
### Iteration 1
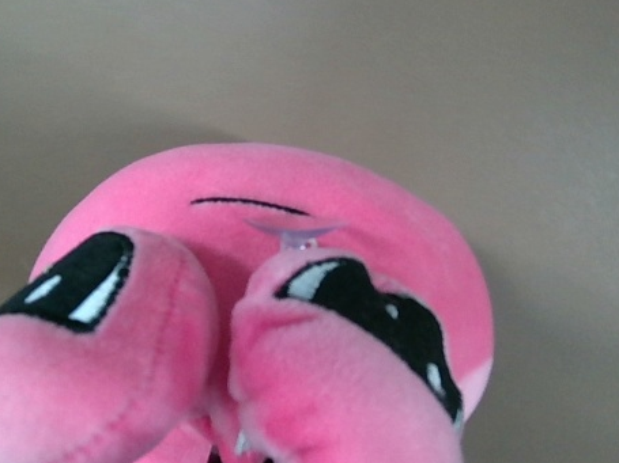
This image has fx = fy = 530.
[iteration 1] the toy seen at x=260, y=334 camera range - 4.2 inches

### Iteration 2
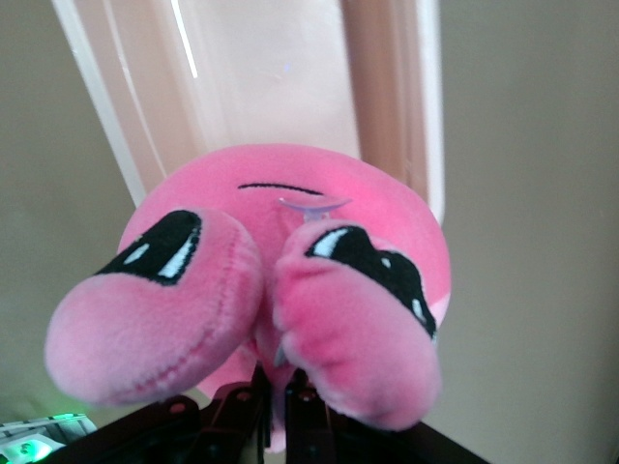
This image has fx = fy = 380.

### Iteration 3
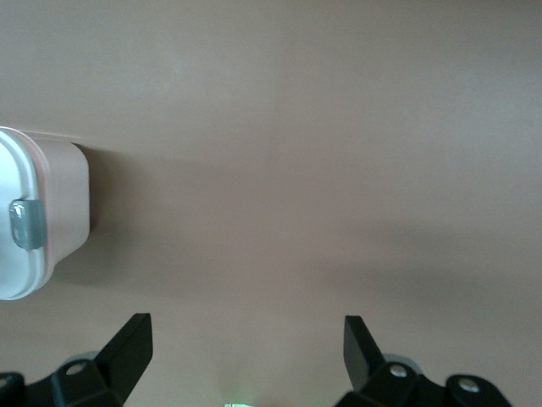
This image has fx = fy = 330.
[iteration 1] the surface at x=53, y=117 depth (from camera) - 11.7 inches
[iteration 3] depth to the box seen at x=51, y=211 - 17.8 inches
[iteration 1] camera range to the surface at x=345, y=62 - 11.5 inches
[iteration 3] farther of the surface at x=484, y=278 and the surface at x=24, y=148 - the surface at x=484, y=278
